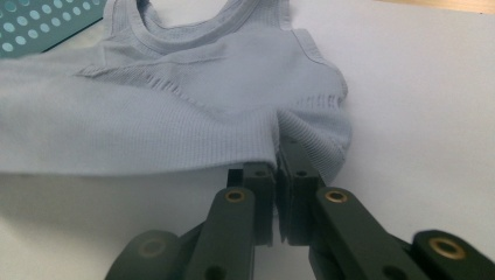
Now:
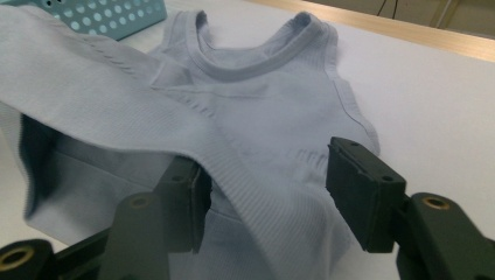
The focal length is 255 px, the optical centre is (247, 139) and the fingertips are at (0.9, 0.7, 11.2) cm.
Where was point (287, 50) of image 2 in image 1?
[239, 13]
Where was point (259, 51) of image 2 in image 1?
[214, 22]
